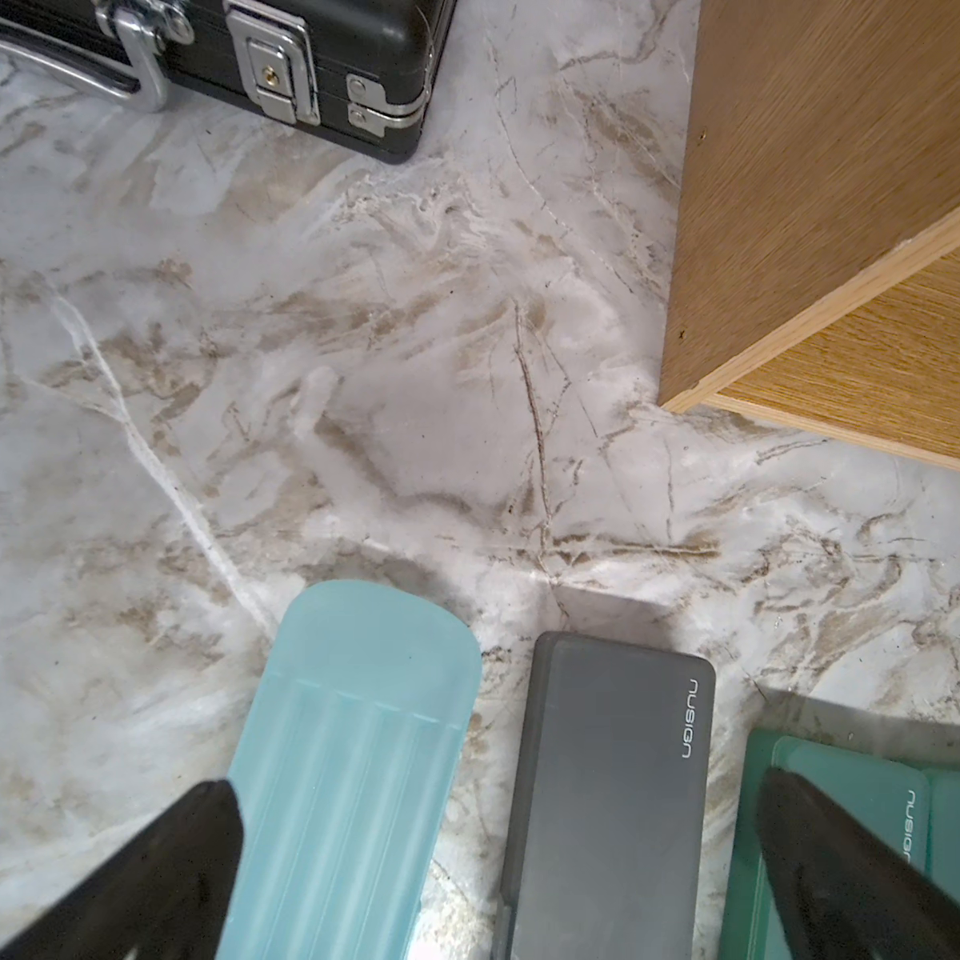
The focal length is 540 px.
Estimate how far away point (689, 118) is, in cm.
27.3
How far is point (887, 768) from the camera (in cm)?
21.7
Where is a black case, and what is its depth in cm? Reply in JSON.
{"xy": [372, 48], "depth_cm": 18.6}
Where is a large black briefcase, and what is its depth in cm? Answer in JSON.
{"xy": [329, 65], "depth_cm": 19.4}
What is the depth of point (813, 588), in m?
0.25
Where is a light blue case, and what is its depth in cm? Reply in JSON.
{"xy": [345, 762], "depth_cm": 18.8}
